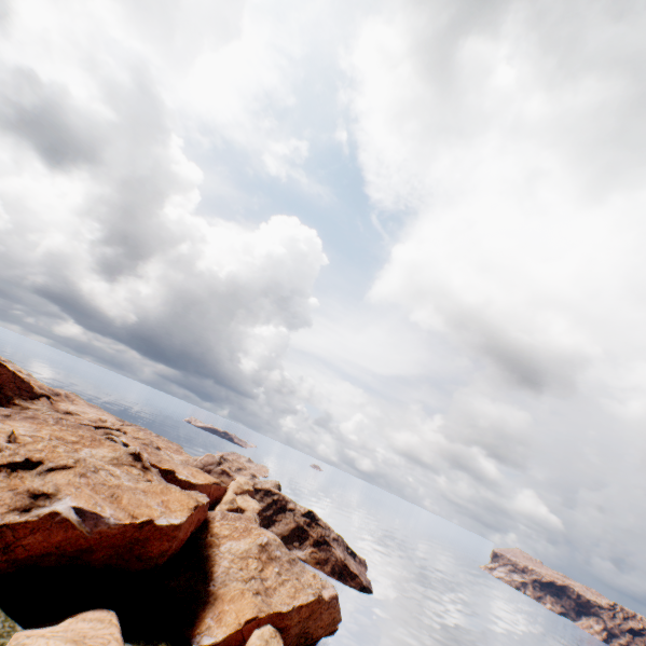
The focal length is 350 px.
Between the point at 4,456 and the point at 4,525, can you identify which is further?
the point at 4,456

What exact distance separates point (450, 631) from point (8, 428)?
9527 centimetres

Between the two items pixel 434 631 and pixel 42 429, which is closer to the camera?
pixel 42 429

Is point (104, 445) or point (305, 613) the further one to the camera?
point (104, 445)

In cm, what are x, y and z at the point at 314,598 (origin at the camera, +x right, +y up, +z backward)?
(-125, -3765, -4664)

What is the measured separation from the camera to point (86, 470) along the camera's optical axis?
41.9 meters

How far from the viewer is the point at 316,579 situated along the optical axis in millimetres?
53365

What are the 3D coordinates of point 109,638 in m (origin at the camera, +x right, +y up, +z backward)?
(-15.97, -23.66, -25.39)

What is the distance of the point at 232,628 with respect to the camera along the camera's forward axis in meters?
38.6

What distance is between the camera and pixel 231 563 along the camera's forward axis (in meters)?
51.9

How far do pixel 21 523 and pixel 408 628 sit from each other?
243 ft

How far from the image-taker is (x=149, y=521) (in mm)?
38505

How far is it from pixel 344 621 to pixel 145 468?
4405 cm

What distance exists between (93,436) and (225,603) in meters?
37.1

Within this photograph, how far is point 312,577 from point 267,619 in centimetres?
1426

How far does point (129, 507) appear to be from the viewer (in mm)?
40397

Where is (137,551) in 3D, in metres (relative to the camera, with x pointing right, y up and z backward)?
(-21.43, -26.46, -39.32)

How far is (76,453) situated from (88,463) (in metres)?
2.31

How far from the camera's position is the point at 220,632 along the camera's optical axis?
125 feet

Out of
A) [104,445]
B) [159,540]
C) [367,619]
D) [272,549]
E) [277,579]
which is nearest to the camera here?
[159,540]

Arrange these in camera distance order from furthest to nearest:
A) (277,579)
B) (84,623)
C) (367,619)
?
(367,619)
(277,579)
(84,623)

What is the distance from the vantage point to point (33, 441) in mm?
42270

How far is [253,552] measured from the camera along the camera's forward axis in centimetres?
5453
